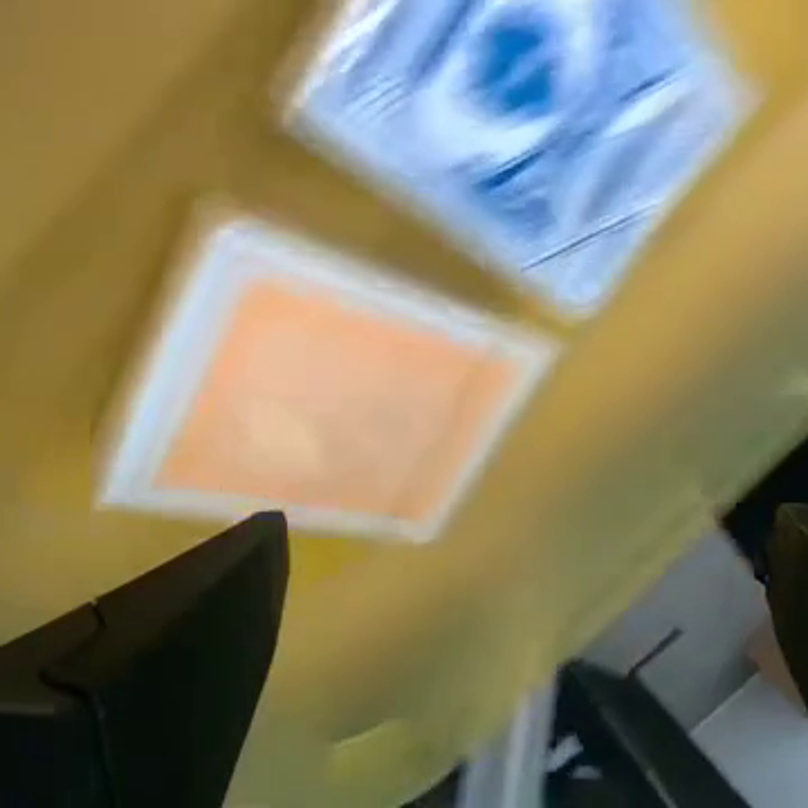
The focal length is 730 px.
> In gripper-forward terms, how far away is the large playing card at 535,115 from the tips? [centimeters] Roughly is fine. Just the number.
6
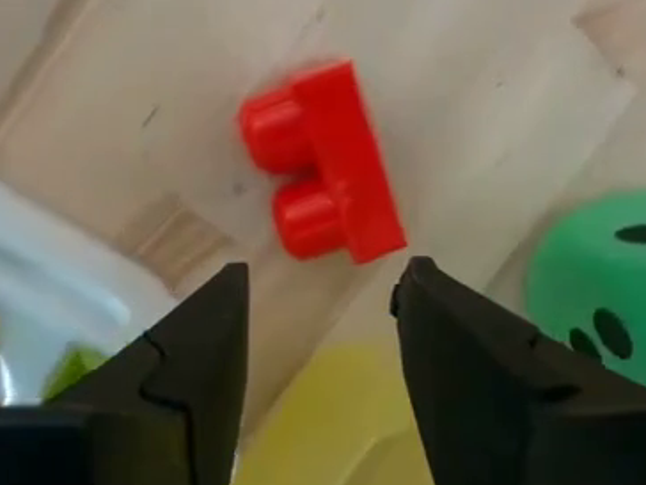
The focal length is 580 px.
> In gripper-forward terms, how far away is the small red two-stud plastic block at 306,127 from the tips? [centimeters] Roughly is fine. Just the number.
7
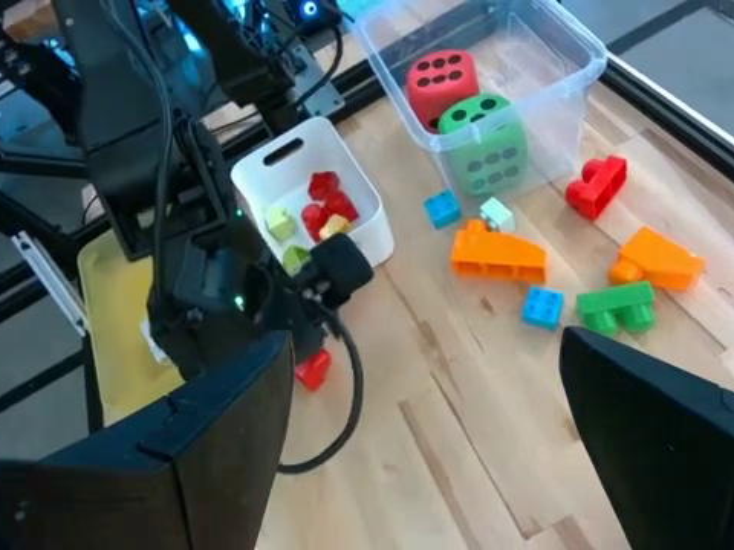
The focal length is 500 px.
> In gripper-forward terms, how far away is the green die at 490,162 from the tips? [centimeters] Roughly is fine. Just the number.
41
